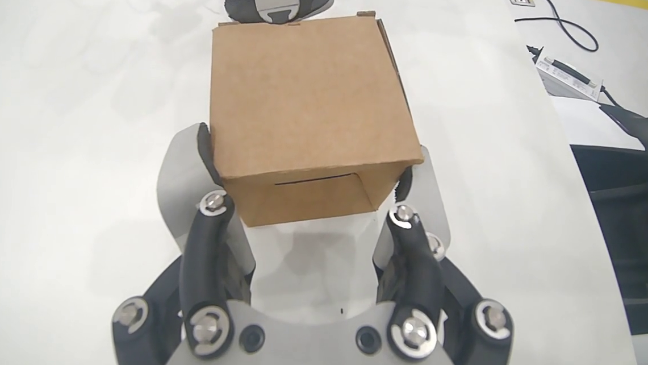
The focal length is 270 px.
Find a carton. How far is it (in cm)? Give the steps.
Position in the image: (307, 98)
Endpoints: (210, 128), (408, 105)
Size in pixels = √((408 − 210)² + (128 − 105)²) = 199 px
Actual size ≈ 8.4 cm
Distance from the camera = focal length × actual size / size in pixels = 270 × 8.4 / 199 = 11.4 cm
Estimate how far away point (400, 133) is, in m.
0.11
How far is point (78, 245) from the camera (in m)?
0.15
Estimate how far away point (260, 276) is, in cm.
15.3
